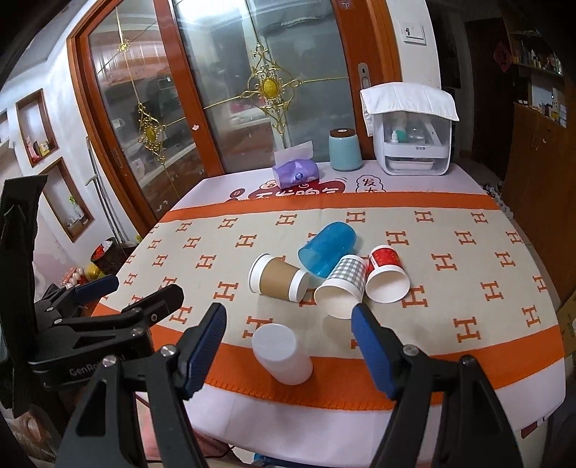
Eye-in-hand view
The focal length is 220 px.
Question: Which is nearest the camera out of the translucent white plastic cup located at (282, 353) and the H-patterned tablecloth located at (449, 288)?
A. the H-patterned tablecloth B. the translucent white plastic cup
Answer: B.

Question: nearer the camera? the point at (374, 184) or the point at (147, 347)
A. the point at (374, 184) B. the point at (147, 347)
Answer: B.

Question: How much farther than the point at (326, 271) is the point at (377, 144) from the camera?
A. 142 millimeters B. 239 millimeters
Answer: B.

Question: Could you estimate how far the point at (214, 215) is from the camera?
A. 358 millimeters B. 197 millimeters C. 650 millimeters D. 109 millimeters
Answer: C.

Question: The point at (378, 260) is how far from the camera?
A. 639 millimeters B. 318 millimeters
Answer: B.

